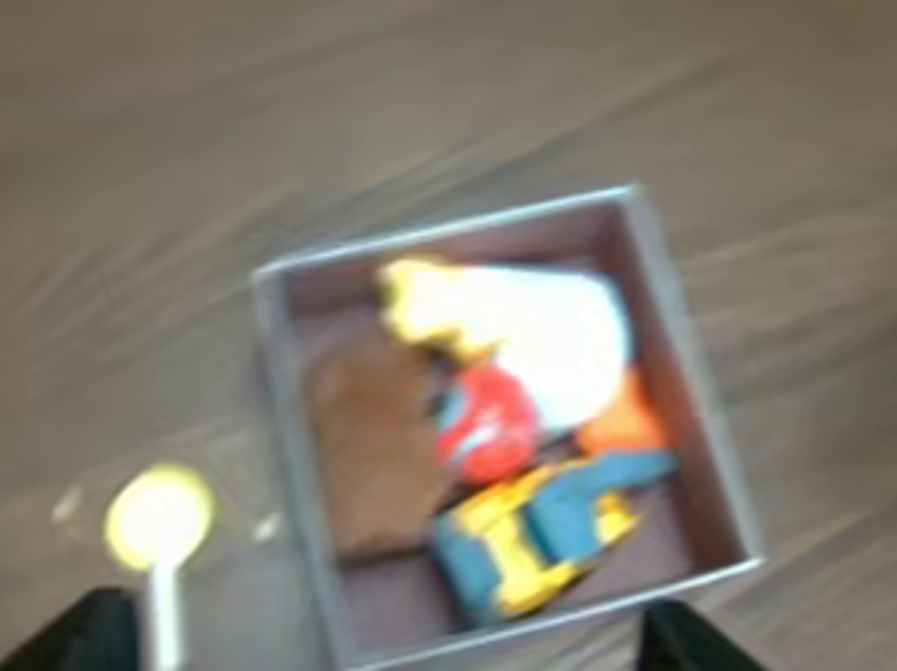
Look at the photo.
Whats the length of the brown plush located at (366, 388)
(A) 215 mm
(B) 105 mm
B
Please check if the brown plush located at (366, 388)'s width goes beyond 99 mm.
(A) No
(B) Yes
A
